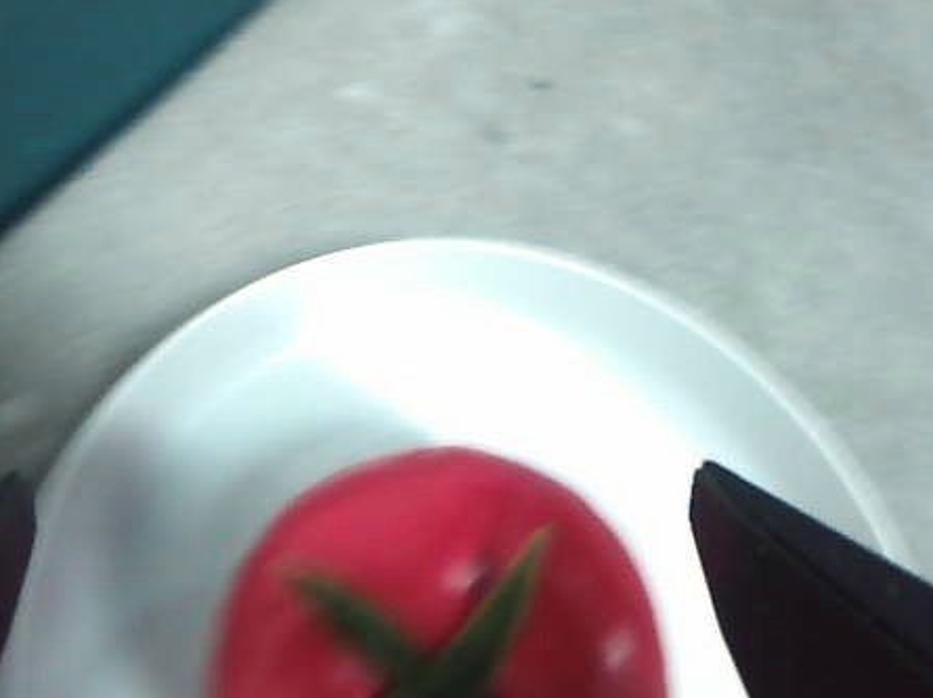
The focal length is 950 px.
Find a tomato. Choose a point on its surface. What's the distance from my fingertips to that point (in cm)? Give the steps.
Where the fingertips would meet: at (373, 493), depth ≈ 12.3 cm
Tomato: at (439, 621), depth ≈ 15.0 cm
Forward = object depth - fingertip depth = 15.0 - 12.3 = 2.7 cm
Right of the fingertips ≈ 1.1 cm
Down from the fingertips ≈ 2.6 cm
Straight-line distance = √(forward² + right² + down²) = √(2.7² + 1.1² + 2.6²) = 3.9 cm
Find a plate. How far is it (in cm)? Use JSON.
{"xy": [372, 351], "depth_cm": 23.0}
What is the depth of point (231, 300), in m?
0.22
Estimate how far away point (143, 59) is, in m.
0.26
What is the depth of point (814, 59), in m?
0.30
